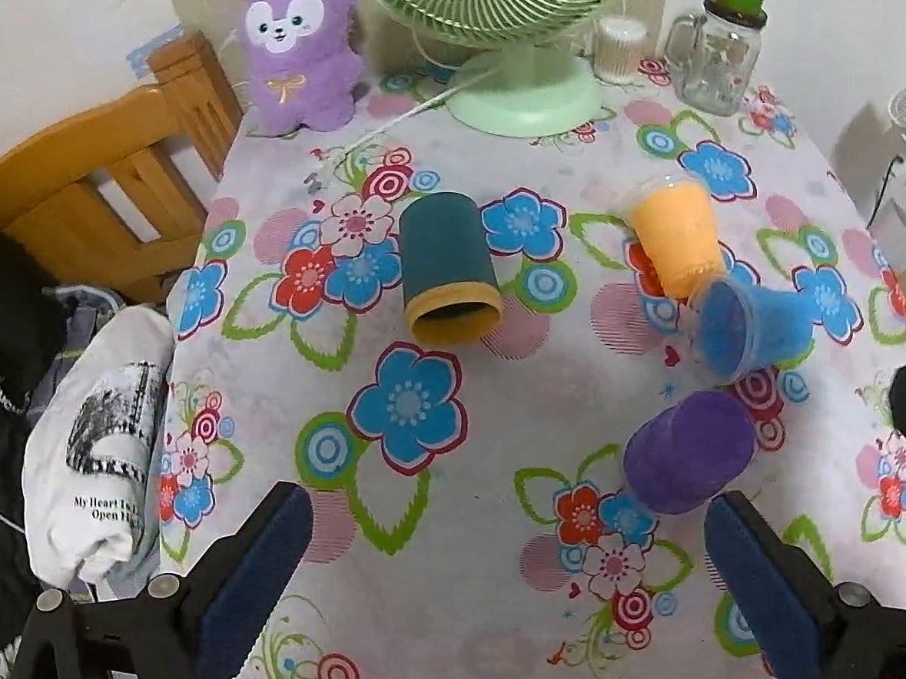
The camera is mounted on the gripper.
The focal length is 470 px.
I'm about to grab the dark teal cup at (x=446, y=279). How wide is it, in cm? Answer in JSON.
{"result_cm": 6.4}
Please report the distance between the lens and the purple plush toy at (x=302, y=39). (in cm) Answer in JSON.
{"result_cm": 37.1}
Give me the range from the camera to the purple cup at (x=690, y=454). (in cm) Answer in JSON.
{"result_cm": 23.0}
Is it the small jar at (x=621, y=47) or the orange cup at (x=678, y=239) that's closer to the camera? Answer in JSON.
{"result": "orange cup"}
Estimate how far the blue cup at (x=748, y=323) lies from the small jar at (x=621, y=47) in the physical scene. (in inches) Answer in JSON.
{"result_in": 14.8}
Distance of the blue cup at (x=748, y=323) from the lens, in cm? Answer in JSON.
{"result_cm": 27.0}
